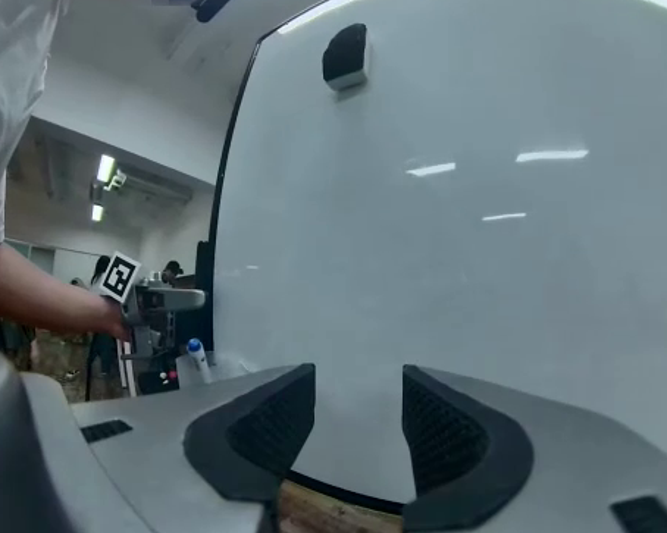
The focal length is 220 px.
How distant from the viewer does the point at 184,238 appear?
3.378 m

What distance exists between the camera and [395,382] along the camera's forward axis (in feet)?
0.548

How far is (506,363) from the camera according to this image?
0.126 meters

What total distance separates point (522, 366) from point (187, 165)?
245.9 centimetres

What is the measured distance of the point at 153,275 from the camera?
0.328m

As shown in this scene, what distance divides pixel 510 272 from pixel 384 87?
9.32 inches

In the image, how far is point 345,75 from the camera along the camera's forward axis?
0.218 m

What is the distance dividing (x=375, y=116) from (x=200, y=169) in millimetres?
2284

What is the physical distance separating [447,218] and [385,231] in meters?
0.054

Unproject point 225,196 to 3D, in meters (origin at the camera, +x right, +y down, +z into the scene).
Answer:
(-0.179, -0.114, 0.341)

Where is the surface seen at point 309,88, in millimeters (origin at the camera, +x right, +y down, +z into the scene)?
(-41, -260, 273)

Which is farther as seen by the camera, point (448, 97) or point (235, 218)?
point (235, 218)

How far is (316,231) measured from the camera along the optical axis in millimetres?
228

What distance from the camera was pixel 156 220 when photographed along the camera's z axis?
4504mm

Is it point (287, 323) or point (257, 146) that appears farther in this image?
point (257, 146)

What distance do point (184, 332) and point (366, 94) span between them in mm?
439

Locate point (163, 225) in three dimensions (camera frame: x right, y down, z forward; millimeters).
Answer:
(-3622, -832, 4141)

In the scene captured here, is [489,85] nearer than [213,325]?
Yes

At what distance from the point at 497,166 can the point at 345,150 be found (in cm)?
15.1

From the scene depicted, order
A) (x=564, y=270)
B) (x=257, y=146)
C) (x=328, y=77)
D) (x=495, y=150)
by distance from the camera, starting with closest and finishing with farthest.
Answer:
1. (x=564, y=270)
2. (x=495, y=150)
3. (x=328, y=77)
4. (x=257, y=146)

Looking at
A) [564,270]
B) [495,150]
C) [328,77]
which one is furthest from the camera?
[328,77]

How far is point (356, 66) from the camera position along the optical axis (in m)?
0.208

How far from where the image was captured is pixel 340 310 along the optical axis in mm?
203
